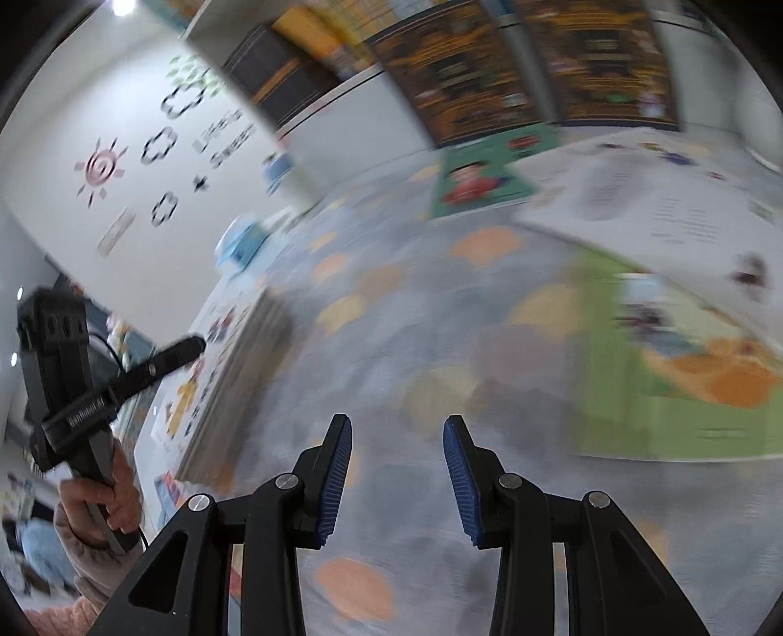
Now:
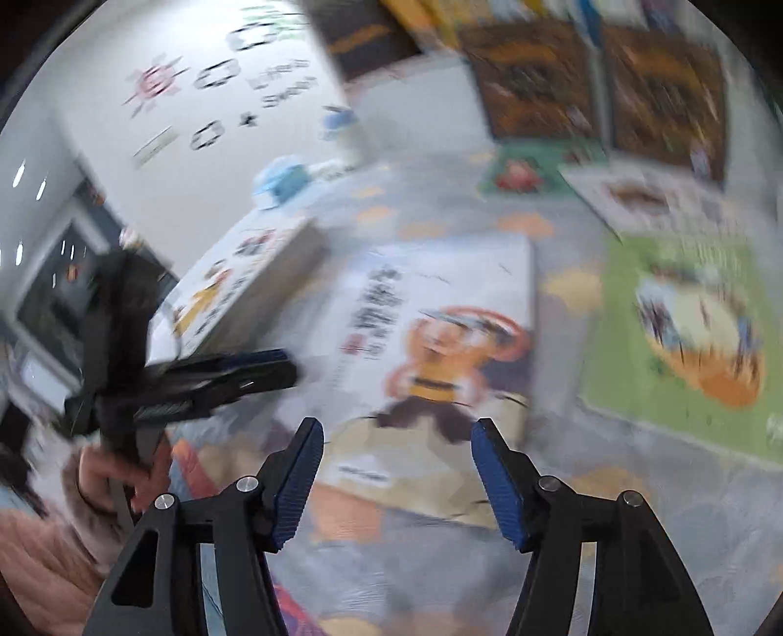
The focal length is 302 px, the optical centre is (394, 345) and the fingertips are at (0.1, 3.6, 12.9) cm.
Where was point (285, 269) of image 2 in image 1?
[254, 349]
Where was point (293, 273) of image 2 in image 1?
[263, 351]
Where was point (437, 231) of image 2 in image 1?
[395, 272]
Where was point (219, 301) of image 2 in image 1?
[198, 398]
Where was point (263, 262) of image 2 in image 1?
[231, 348]
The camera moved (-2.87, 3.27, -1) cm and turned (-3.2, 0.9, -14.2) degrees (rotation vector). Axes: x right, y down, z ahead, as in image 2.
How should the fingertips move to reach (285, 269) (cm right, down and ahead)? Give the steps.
In image 1: (254, 349)
Lens distortion: small
Without the rotation = (254, 349) rotated by (3.2, -0.9, 14.2) degrees = (253, 297)
Parallax in x = 253 - 285 = -32 px
Pixels from centre = 253 - 394 = -141 px
Depth = (focal length × move right - pixels from centre × move ahead) / parallax = (302 × (-2.87) - (-141) × (-1)) / (-32) = (-866.74 - 141) / (-32) = -1007.74 / (-32) = 31.5 cm
Right of the camera ≈ -12.3 cm
Down from the camera ≈ -8.6 cm
From the fingertips = (right, down, depth) - fingertips = (-12.3, -8.6, 31.5) - (0.1, 3.6, 12.9) = (-12.4, -12.2, 18.6) cm
Between the fingers? no
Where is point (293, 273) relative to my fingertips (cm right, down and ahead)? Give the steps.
In image 1: (263, 351)
Lens distortion: small
Without the rotation = (263, 351) rotated by (3.2, -0.9, 14.2) degrees = (262, 301)
Parallax in x = 262 - 293 = -31 px
Pixels from centre = 262 - 394 = -132 px
Depth = (focal length × move right - pixels from centre × move ahead) / parallax = (302 × (-2.87) - (-132) × (-1)) / (-31) = (-866.74 - 132) / (-31) = -998.74 / (-31) = 32.2 cm
Right of the camera ≈ -11.5 cm
Down from the camera ≈ -8.2 cm
From the fingertips = (right, down, depth) - fingertips = (-11.5, -8.2, 32.2) - (0.1, 3.6, 12.9) = (-11.6, -11.8, 19.3) cm
Between the fingers? no
